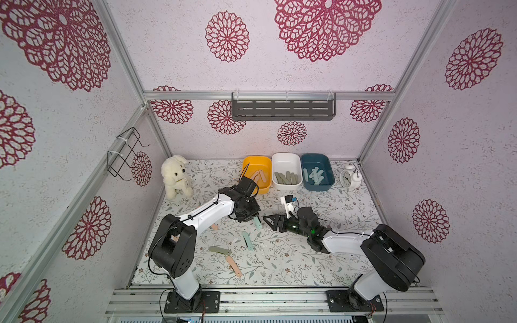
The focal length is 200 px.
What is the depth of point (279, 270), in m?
0.831
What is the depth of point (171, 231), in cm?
51.5
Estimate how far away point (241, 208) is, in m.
0.666
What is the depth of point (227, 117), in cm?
105.9
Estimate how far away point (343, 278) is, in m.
0.813
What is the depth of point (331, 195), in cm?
107.6
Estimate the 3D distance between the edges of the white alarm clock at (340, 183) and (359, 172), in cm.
13.5
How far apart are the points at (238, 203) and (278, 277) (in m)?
0.389
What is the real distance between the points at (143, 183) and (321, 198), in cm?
90.7
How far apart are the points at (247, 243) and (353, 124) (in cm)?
84.7
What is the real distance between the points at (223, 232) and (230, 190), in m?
0.350
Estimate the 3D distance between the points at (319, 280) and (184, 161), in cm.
81.2
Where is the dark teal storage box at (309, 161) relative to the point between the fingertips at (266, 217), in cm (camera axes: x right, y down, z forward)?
27.2, -26.6, 33.4
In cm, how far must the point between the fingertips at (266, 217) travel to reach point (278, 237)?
14.2
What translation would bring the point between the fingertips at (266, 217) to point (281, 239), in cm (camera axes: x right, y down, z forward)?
7.3, 11.6, 6.2
